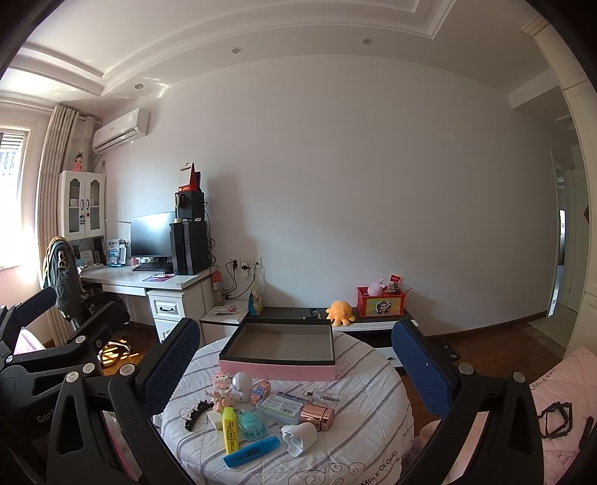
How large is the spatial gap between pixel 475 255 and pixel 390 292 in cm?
93.2

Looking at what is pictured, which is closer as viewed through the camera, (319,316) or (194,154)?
(319,316)

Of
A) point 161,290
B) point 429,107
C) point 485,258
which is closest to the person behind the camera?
point 161,290

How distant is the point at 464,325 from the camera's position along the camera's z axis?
164.2cm

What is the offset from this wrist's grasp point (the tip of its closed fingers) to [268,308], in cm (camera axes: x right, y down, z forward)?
(-20.1, 36.9, 159.6)

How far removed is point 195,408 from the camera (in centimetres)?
36.5

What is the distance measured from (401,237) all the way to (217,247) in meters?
1.431

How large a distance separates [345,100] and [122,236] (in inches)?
96.19

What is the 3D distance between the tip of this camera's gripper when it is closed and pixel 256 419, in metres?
0.332

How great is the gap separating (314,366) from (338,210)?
133.1 centimetres

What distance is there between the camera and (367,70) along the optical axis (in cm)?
143.7

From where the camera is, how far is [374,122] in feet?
4.980

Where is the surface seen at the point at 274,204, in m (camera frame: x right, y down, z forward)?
(-0.147, -0.381, 1.678)

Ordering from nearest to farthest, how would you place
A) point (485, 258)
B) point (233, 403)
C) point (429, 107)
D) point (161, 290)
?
1. point (233, 403)
2. point (161, 290)
3. point (429, 107)
4. point (485, 258)

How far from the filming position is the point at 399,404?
36.1cm

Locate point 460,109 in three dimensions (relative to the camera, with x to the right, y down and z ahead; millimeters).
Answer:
(1538, -1348, 1378)

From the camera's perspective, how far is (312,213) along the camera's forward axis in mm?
1661

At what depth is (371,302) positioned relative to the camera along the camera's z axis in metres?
1.484

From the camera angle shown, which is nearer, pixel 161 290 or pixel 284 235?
pixel 161 290

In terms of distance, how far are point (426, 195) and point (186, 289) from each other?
6.116 ft

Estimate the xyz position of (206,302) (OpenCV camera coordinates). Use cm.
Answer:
(-63.2, 33.5, 154.8)

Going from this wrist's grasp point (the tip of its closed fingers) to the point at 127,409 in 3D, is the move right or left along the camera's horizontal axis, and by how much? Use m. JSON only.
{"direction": "left", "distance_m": 0.053}

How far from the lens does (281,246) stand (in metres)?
1.711

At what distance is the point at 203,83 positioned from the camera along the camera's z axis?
158.8 cm

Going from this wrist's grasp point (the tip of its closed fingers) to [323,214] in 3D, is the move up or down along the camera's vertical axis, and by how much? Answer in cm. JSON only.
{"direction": "up", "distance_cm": 33.7}

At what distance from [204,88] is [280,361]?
2249 millimetres

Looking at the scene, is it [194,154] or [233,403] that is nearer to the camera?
[233,403]
